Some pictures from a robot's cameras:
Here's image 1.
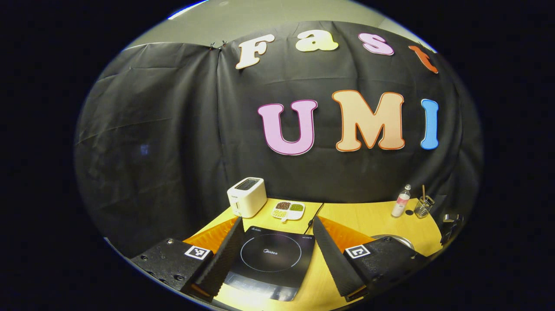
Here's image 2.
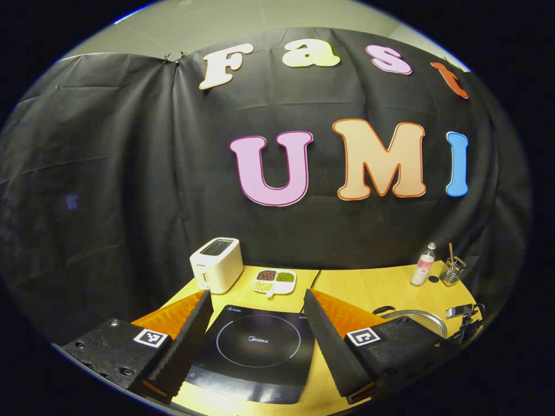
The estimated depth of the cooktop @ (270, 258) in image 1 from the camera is 32.2 cm.
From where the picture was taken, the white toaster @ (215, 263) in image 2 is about 52.5 cm away.
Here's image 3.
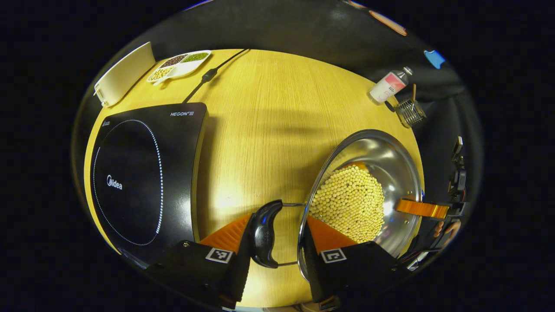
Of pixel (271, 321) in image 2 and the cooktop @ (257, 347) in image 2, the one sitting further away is pixel (271, 321) in image 2.
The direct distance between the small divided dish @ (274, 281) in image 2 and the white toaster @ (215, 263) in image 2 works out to 22.9 cm.
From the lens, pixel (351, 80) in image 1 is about 44.9 cm away.
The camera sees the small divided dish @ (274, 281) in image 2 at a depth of 62.1 cm.
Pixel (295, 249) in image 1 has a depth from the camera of 35.5 cm.
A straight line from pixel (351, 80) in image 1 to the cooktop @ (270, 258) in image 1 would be 83.2 cm long.
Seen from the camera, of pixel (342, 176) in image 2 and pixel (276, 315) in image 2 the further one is pixel (342, 176) in image 2.
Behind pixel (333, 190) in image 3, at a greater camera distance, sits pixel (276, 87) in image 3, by 4.4 cm.
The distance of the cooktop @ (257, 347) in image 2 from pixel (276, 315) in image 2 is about 12.2 cm.
